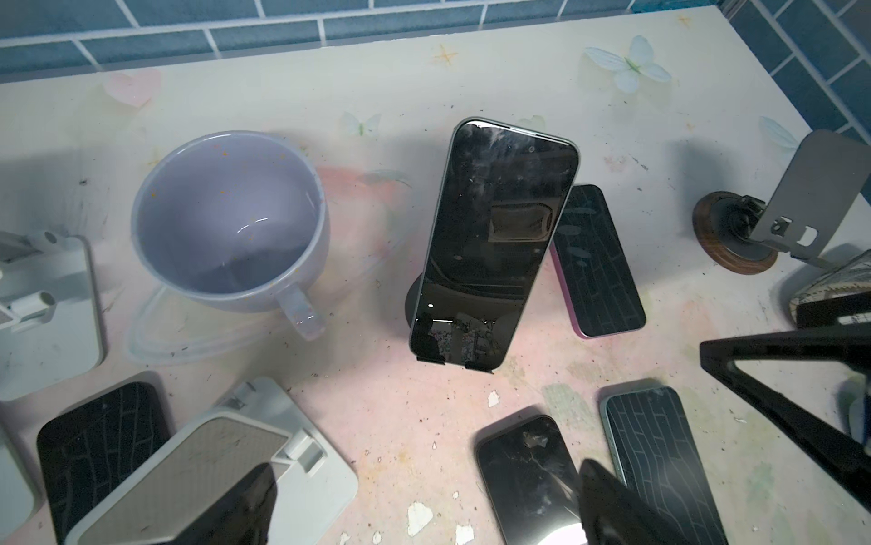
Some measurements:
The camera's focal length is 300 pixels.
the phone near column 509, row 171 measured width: 70 mm
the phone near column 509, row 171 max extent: 145 mm
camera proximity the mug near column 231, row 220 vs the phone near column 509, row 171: The phone
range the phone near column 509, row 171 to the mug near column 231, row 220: 227 mm
